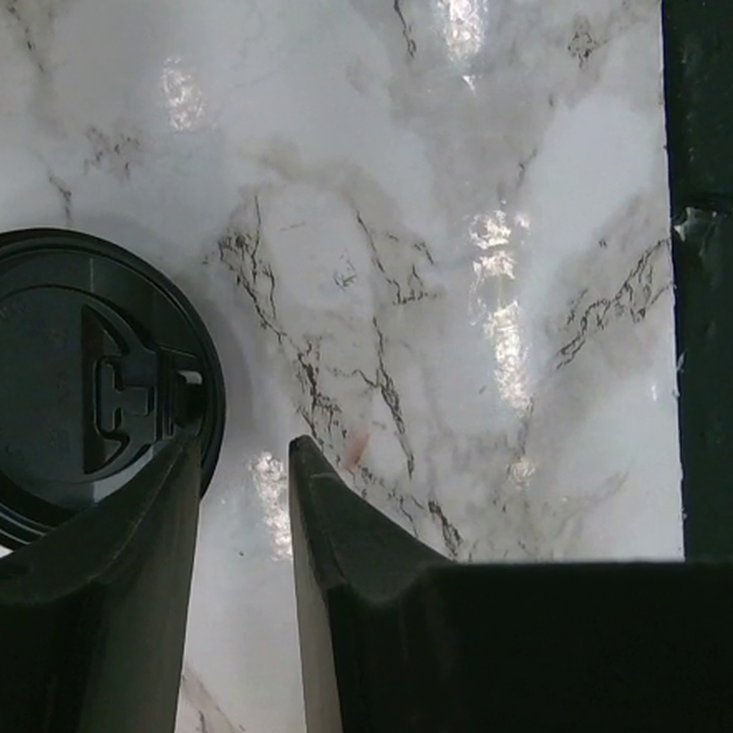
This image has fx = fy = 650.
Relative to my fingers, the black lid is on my left.
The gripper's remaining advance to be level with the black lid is 3.9 centimeters.
